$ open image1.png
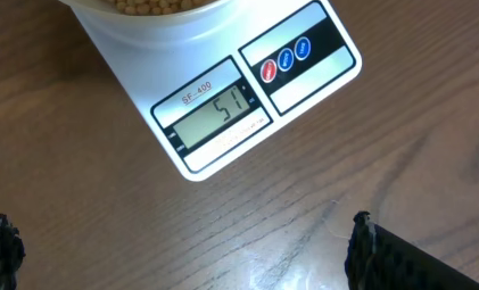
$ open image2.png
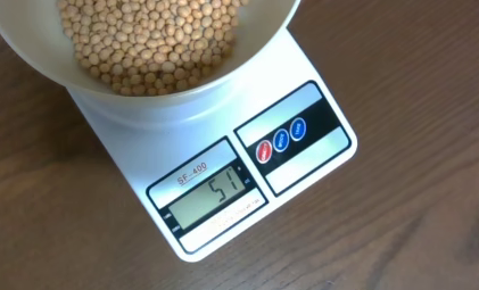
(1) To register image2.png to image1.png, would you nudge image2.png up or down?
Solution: Up
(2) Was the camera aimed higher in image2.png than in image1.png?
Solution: Yes
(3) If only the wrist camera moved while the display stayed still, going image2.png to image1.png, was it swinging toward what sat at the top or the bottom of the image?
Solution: The bottom
